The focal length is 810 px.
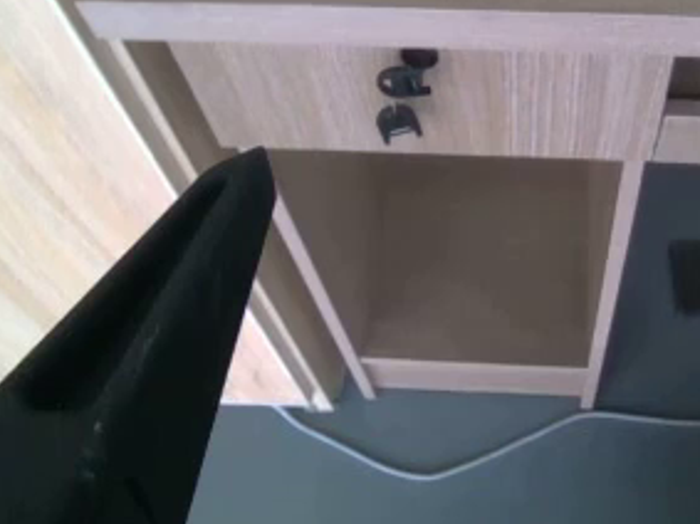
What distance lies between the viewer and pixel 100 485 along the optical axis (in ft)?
0.282

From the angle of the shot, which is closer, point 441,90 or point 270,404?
point 441,90

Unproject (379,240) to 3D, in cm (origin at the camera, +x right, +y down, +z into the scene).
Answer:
(3.5, -2.4, 94.1)

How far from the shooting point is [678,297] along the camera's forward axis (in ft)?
3.202

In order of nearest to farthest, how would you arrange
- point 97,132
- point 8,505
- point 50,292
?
point 8,505 < point 97,132 < point 50,292

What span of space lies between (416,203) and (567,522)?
15.69 inches

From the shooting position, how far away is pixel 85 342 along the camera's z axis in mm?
100

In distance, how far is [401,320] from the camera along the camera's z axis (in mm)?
888

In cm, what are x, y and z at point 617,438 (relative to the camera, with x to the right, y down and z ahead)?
(30.6, 20.7, 91.3)

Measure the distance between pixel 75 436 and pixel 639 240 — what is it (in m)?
1.029

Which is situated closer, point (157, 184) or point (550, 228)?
point (157, 184)

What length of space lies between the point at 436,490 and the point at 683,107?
59.8 centimetres

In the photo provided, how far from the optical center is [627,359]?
0.954 meters

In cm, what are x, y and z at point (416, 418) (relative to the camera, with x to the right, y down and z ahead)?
(7.9, 18.4, 96.4)

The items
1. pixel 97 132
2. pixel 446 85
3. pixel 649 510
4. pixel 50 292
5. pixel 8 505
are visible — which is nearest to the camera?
pixel 8 505

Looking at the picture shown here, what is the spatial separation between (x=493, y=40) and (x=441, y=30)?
0.027 m

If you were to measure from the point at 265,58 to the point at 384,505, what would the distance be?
615 mm

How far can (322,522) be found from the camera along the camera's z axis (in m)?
0.934

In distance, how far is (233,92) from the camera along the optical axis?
489 mm

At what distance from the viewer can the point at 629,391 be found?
36.83 inches

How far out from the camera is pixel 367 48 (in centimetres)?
43.4

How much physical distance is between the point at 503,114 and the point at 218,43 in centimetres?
16.4

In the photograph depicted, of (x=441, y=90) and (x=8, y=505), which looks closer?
(x=8, y=505)
